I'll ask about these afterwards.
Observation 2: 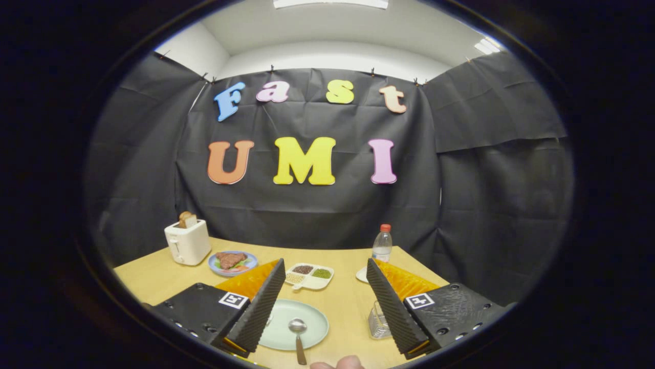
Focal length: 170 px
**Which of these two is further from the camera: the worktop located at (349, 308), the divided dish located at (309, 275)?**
The divided dish.

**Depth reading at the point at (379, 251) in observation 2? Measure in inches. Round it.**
Approx. 19 inches.

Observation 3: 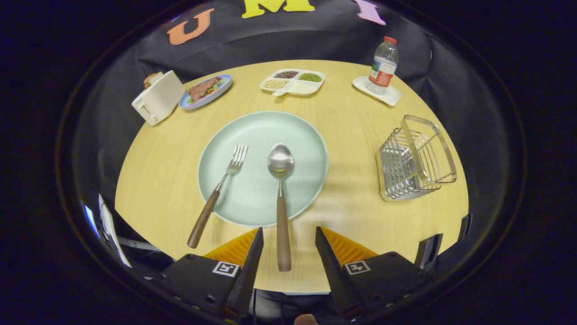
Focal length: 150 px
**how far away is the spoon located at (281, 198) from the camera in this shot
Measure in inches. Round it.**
Approx. 7 inches.

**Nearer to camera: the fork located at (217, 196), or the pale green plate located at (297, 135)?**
The fork.

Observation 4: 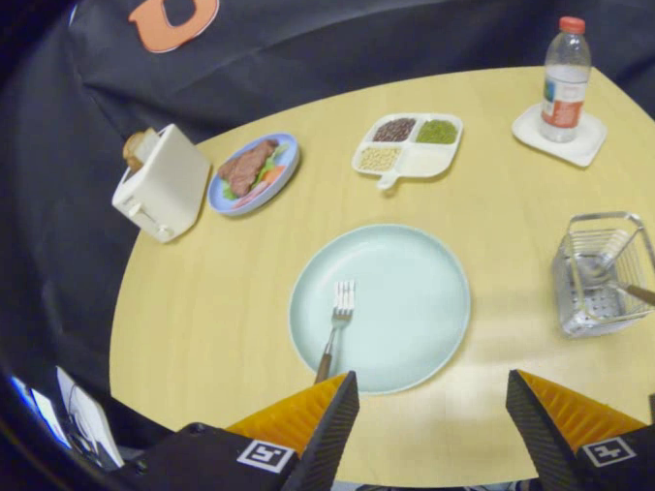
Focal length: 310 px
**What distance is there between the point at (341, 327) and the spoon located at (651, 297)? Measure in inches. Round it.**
Approx. 12 inches.

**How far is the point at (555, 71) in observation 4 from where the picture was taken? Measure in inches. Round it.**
Approx. 10 inches.

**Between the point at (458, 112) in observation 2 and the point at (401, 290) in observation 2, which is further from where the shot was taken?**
The point at (458, 112) in observation 2.

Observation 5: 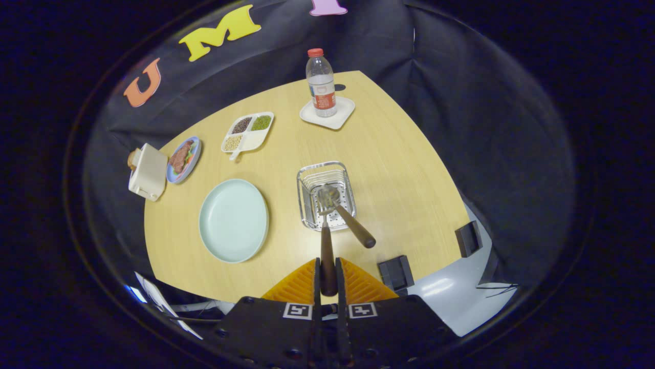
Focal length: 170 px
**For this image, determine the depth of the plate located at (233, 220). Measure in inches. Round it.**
Approx. 13 inches.

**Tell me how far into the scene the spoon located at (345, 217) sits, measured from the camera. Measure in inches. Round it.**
Approx. 8 inches.

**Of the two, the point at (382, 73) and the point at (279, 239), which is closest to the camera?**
The point at (279, 239).

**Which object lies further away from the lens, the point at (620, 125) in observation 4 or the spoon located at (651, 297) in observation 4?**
The point at (620, 125) in observation 4.

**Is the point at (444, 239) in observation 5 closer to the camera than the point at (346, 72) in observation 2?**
Yes.

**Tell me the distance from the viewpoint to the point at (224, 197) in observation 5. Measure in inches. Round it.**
Approx. 14 inches.

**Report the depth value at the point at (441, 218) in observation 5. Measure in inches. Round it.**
Approx. 11 inches.

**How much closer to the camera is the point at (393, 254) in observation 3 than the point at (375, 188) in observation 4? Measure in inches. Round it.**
15 inches.

